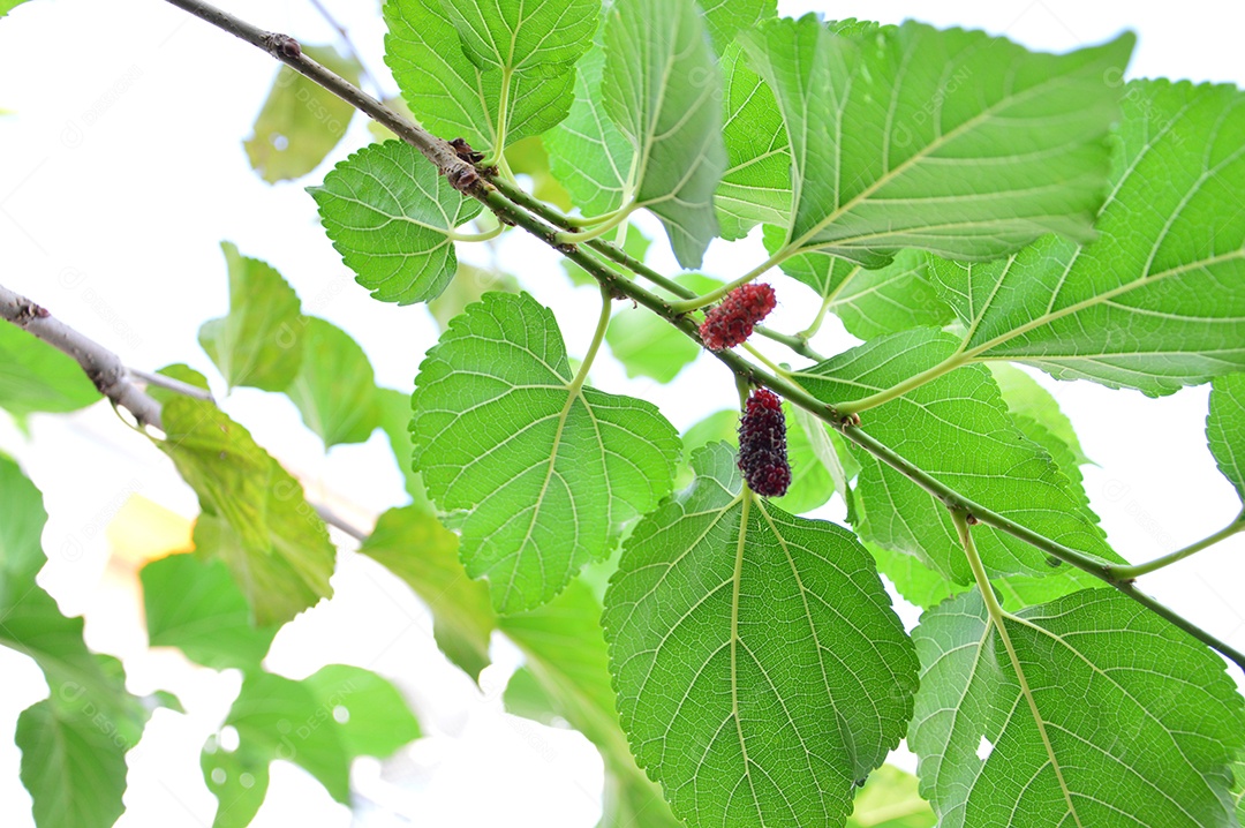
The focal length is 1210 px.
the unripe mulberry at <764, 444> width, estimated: 0.4 in
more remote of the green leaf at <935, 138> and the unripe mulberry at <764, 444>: the unripe mulberry
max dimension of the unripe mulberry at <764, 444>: 1.0 in
